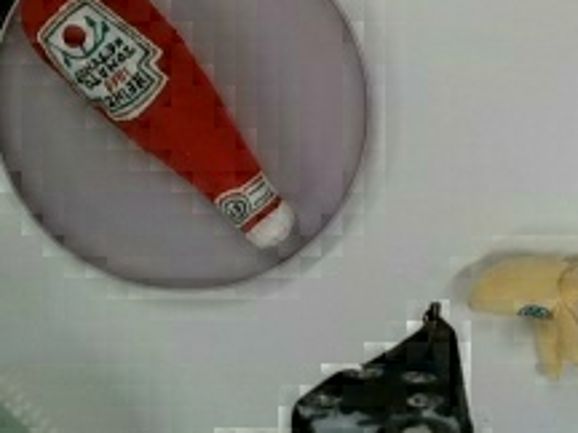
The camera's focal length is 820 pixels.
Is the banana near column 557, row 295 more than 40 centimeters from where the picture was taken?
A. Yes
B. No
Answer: A
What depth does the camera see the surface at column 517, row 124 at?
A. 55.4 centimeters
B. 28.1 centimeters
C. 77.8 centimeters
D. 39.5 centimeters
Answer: A
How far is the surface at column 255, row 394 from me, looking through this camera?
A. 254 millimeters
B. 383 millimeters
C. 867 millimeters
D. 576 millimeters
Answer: D
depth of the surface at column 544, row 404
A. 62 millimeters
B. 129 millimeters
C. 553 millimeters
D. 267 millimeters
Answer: C
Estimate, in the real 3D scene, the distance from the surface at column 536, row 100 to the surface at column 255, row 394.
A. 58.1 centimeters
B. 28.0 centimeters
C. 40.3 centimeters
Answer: B
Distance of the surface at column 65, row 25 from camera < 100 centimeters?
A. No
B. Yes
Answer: B
